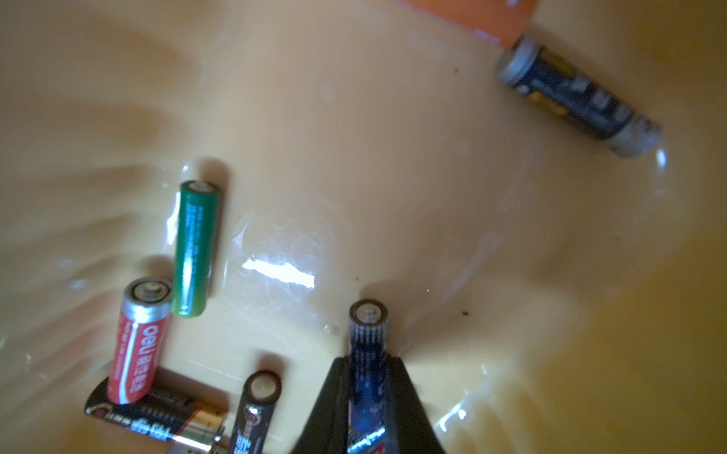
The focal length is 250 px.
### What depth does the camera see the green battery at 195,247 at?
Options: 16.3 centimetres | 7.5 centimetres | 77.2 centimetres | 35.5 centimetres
7.5 centimetres

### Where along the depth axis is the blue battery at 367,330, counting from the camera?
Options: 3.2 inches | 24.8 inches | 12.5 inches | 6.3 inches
3.2 inches

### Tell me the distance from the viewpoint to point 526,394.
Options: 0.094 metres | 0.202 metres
0.094 metres

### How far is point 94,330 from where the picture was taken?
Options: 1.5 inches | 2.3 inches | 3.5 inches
3.5 inches

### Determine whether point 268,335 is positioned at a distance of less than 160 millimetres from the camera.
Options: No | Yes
Yes

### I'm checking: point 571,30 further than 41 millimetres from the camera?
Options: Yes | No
Yes

